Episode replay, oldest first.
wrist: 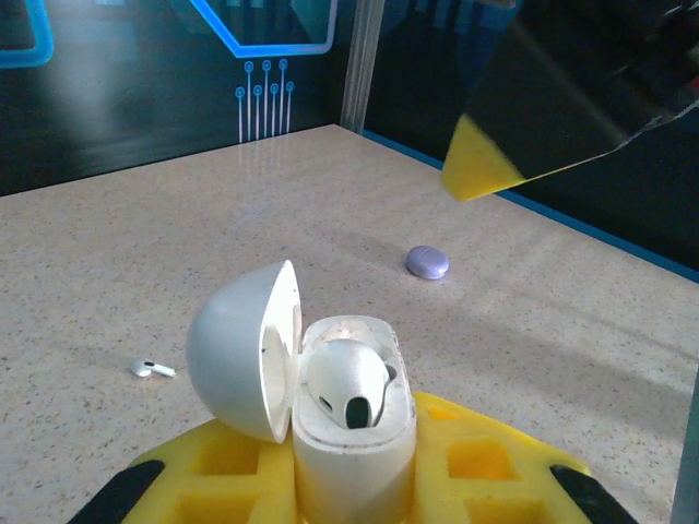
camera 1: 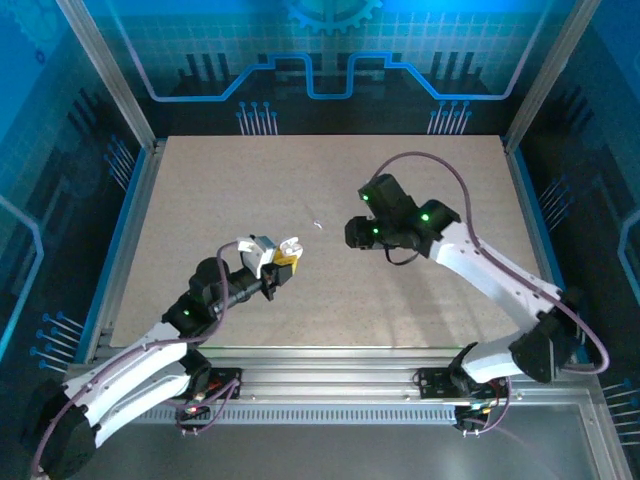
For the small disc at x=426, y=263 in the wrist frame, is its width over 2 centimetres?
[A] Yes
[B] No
A
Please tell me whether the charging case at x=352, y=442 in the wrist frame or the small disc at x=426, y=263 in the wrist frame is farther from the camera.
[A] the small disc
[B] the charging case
A
